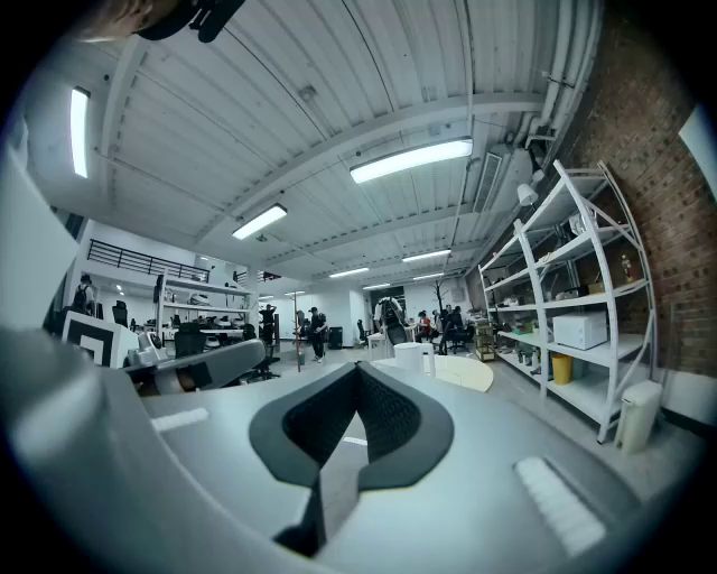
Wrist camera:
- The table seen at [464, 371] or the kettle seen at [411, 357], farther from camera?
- The table is the farther one.
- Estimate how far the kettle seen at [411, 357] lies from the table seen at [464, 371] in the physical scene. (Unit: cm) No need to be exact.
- roughly 51 cm
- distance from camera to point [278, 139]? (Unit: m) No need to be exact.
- I'd estimate 1.36 m.
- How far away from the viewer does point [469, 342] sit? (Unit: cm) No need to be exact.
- The depth is 438 cm.
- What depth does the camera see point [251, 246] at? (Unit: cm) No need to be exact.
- Estimated at 356 cm.
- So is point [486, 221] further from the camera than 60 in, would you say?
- Yep
